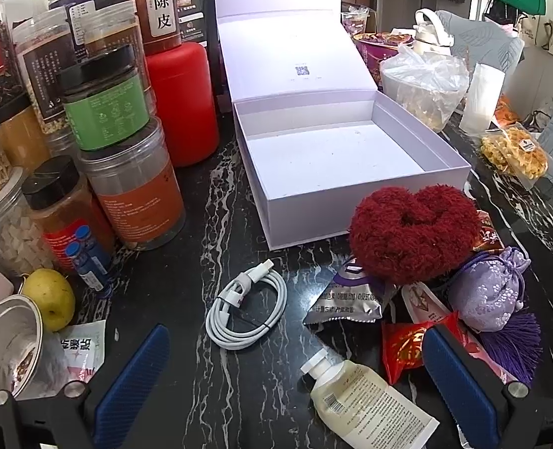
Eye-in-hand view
Question: What's the distance to the spot at 96,117 from the camera position? Reply in plain English.
Answer: Roughly 19.8 centimetres from the viewpoint.

Question: Is the spot at 447,236 more distant from the camera than 8 centimetres?
Answer: Yes

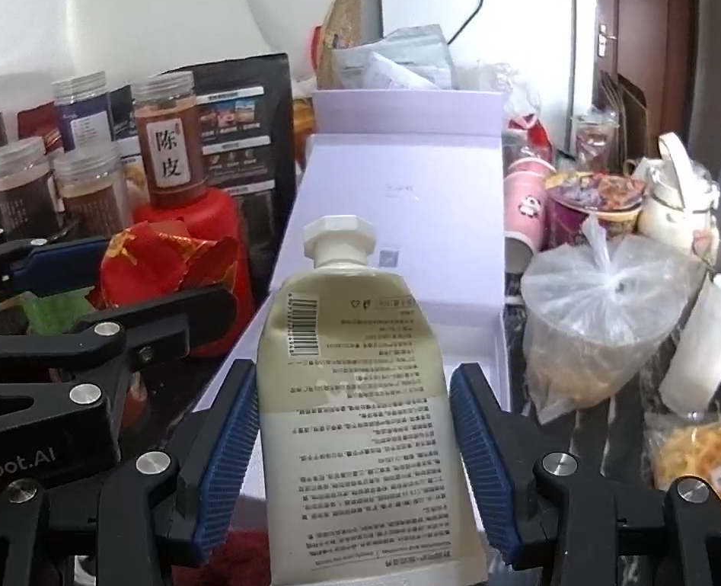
Question: What's the distance to the spot at 175,327 from the camera position? Reply in plain English.
Answer: Roughly 12.4 centimetres from the viewpoint.

Question: Is the spot at 381,308 more distant from the camera than 30 centimetres?
Answer: No

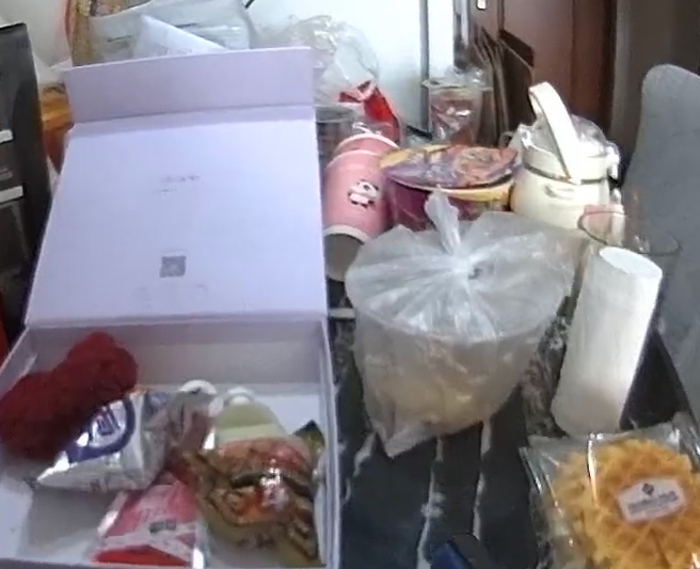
Question: What's the distance to the spot at 394,95 from the camera position? Reply in plain English.
Answer: Roughly 112.0 centimetres from the viewpoint.

Question: Is the spot at 672,385 more distant from the camera than 31 centimetres?
Answer: Yes

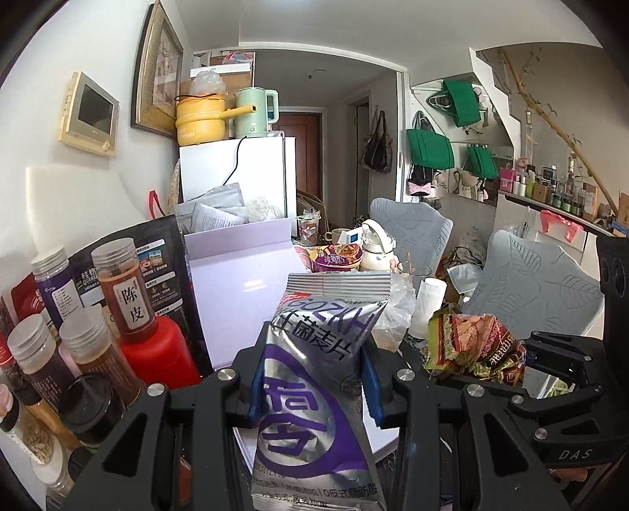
Question: What's the distance to the spot at 461,378 from the camera position? Reply in plain English.
Answer: Roughly 10.4 centimetres from the viewpoint.

Question: Is the spot at 461,292 more distant from the camera than 340 centimetres?
Answer: No

